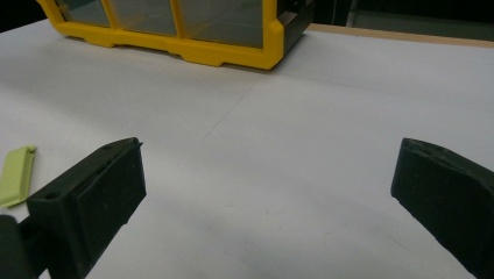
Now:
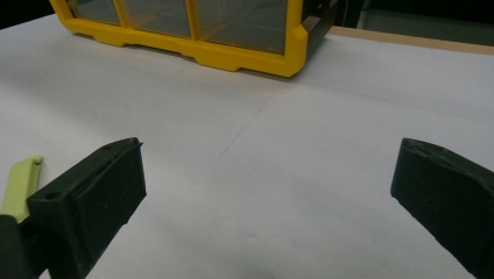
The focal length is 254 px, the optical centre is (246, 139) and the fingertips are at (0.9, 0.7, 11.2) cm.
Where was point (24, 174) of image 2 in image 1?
[19, 161]
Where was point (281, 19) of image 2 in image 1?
[259, 15]
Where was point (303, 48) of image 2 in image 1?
[280, 41]
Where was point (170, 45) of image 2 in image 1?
[158, 44]
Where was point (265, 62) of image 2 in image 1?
[246, 56]
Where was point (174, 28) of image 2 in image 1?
[161, 28]
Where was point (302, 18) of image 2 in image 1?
[277, 13]
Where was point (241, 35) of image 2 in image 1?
[225, 32]
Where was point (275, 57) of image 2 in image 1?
[255, 51]
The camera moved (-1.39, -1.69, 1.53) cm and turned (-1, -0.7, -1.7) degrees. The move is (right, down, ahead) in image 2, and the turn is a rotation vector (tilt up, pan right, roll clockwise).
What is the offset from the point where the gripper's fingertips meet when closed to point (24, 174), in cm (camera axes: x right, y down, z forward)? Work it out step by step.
Same point in image 1: (19, 161)
Lens distortion: small
With the camera's turn undone = (19, 161) rotated by (1, 0.7, 1.7) degrees = (24, 150)
Parallax in y = 150 − 174 = -24 px
Pixels from centre = 150 − 139 = 11 px
Depth = (focal length × move down − pixels from centre × move ahead) / parallax = (254 × (-1.69) − 11 × 1.53) / (-24) = (-429.26 − 16.83) / (-24) = -446.09 / (-24) = 18.6 cm
Right of the camera = (x − centre x) × depth / focal length = (24 − 246) × 18.6 / 254 = -16.3 cm
Down from the camera = (y − centre y) × depth / focal length = (174 − 139) × 18.6 / 254 = 2.6 cm
Offset = (right, down, depth) − fingertips = (-16.3, 2.6, 18.6) − (0.9, 0.7, 11.2) = (-17.2, 1.9, 7.4) cm
Is that point where the fingertips would close? no
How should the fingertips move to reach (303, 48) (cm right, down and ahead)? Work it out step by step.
Same point in image 1: (280, 41)
Lens distortion: small
With the camera's turn undone = (280, 41) rotated by (1, 0.7, 1.7) degrees = (286, 37)
Parallax in x = 286 − 303 = -17 px
Pixels from centre = 286 − 246 = 40 px
Depth = (focal length × move right − pixels from centre × move ahead) / parallax = (254 × (-1.39) − 40 × 1.53) / (-17) = (-353.06 − 61.2) / (-17) = -414.26 / (-17) = 24.4 cm
Right of the camera = (x − centre x) × depth / focal length = (303 − 246) × 24.4 / 254 = 5.5 cm
Down from the camera = (y − centre y) × depth / focal length = (48 − 139) × 24.4 / 254 = -8.7 cm
Offset = (right, down, depth) − fingertips = (5.5, -8.7, 24.4) − (0.9, 0.7, 11.2) = (4.6, -9.4, 13.2) cm
Is that point where the fingertips would close? no
